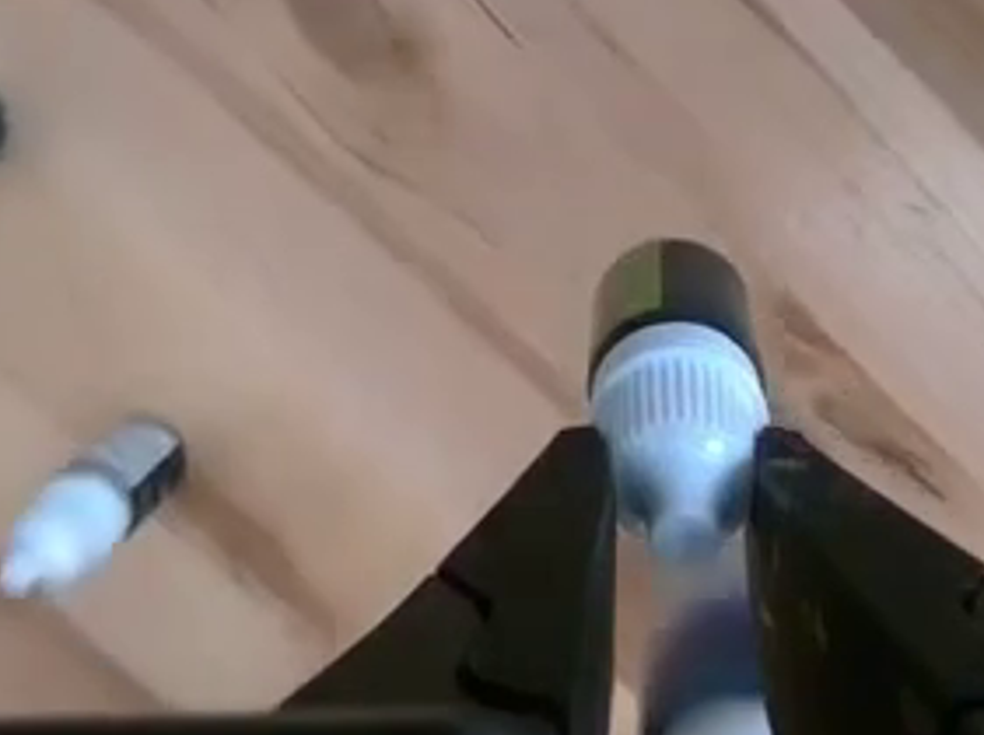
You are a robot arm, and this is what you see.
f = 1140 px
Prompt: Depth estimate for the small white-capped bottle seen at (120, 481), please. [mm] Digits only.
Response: 226

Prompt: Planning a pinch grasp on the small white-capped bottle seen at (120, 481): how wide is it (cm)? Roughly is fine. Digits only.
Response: 2

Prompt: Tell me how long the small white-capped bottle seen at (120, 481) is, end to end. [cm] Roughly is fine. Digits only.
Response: 5

